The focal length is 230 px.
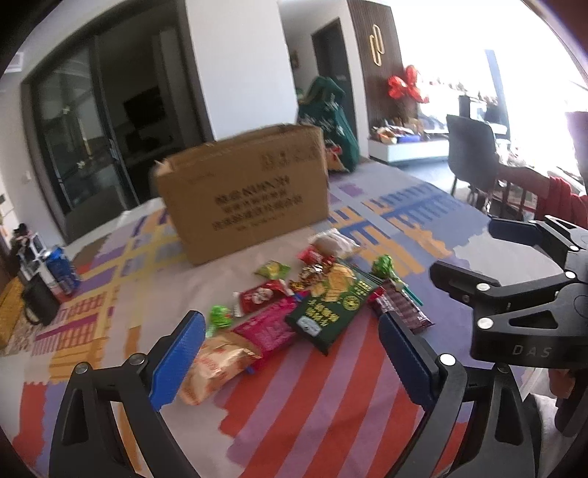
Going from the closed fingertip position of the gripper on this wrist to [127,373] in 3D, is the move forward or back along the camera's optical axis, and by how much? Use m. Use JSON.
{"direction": "back", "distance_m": 0.076}

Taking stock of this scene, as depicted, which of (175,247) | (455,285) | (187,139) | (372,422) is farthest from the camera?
(187,139)

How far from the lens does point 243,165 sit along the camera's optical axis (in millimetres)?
266

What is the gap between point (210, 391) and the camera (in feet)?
0.48

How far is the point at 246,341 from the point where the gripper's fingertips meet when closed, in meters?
0.08

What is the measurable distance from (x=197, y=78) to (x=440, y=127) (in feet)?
10.59

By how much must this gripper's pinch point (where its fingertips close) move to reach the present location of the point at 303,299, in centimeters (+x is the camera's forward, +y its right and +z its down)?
(7.2, 1.1, 1.0)

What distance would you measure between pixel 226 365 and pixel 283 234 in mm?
227

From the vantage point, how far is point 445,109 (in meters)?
2.28

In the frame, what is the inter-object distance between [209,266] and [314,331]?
203mm

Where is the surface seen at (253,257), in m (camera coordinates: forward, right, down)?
(0.319, -0.053, 0.010)

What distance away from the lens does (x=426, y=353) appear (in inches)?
2.66

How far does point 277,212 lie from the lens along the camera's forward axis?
32.2 cm

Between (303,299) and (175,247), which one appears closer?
(303,299)

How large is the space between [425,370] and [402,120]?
3024 mm

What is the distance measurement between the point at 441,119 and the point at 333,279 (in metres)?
3.67

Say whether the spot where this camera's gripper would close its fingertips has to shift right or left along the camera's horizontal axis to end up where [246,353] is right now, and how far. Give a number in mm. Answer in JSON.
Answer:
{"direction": "left", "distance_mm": 37}

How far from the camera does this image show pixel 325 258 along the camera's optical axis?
26.3 centimetres

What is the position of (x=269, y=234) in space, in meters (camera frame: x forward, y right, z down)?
(0.339, -0.033, -0.024)

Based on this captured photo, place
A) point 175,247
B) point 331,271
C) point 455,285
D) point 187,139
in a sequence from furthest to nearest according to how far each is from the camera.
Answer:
point 187,139 → point 175,247 → point 331,271 → point 455,285

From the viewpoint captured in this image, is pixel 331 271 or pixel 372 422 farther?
pixel 331 271

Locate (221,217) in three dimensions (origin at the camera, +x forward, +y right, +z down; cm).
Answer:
(29.3, -9.4, -4.4)

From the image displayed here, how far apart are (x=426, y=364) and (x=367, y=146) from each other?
288.1 cm

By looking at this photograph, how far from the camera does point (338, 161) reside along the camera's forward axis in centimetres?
48.7

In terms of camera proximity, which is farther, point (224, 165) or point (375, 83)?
point (375, 83)

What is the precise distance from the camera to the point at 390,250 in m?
0.28

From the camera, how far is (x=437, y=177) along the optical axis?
7.035 feet
